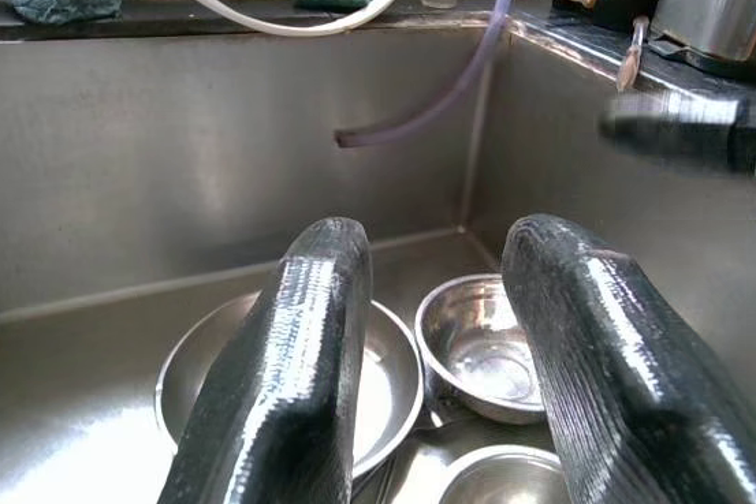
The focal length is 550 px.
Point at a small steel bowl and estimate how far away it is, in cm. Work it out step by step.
Position in the image: (470, 338)
Opposite edges: (459, 277), (489, 419)
Span in the image = sqrt((489 - 459)**2 + (419 - 277)**2) = 145 px
Actual span ~ 12.0 cm
Distance = focal length * actual span / span in the image = 550 * 12.0 / 145 = 45.5 cm
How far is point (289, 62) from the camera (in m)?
0.431
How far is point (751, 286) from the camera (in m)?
0.311
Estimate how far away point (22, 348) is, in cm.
41.6
